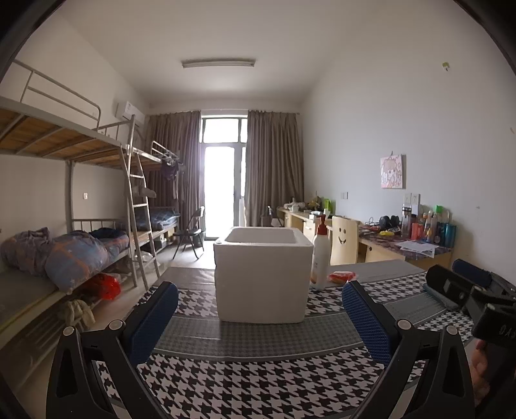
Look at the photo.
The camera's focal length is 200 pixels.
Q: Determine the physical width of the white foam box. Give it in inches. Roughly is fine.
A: 7
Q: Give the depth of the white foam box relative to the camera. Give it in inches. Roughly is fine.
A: 13
